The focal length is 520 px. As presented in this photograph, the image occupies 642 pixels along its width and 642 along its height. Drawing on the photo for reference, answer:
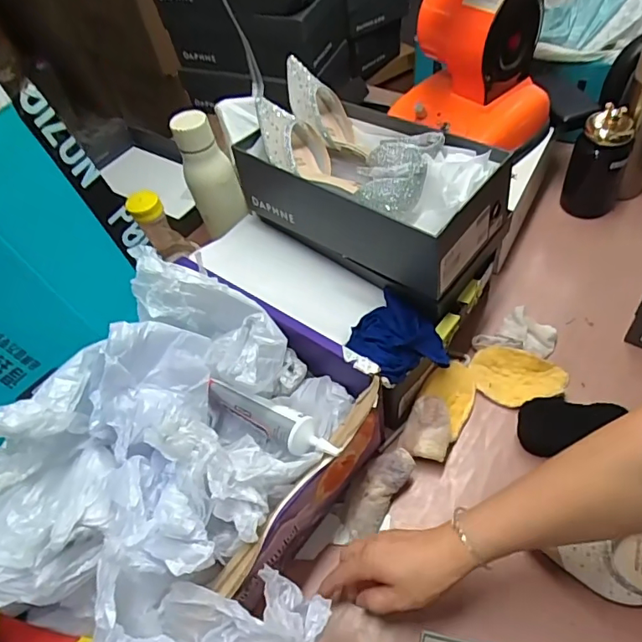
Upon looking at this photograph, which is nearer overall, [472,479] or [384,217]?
[384,217]

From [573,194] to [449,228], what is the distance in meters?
0.403

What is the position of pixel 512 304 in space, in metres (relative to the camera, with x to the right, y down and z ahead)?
(0.269, -0.023, 0.706)

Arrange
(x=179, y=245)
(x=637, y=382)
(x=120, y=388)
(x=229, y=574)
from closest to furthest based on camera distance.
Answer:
(x=229, y=574), (x=120, y=388), (x=637, y=382), (x=179, y=245)

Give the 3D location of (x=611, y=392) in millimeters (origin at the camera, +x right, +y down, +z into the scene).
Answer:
(357, 88, 608)

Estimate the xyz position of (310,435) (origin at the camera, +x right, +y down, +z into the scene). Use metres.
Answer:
(-0.008, 0.104, 0.472)

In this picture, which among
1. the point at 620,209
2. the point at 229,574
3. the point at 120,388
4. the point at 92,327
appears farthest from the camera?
the point at 620,209

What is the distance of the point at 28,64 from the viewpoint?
220.8cm

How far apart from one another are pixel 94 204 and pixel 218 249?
17.3 cm

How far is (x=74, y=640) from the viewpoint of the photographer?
1.570 feet

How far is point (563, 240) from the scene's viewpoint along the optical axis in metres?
0.797

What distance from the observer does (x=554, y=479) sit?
39.2 cm

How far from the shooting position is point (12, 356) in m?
0.517

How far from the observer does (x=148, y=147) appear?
1.040 meters

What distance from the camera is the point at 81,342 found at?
1.817 feet

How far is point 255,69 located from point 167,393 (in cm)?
66.5

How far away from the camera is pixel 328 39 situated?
0.958 m

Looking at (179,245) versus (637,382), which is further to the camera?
(179,245)

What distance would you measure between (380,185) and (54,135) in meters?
0.301

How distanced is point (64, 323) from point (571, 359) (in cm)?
58.2

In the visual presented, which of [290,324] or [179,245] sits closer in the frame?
[290,324]

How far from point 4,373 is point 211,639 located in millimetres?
319

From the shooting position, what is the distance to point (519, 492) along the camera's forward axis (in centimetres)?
40.9
